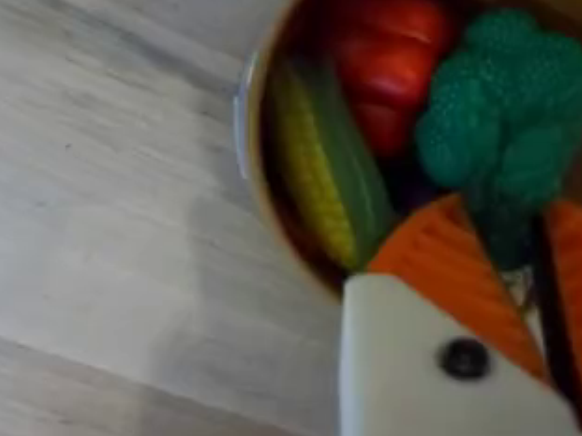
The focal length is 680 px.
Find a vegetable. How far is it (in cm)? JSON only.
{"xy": [323, 155], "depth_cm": 23.5}
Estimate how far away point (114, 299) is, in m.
0.293
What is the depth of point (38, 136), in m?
0.280
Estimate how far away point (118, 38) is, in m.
0.285
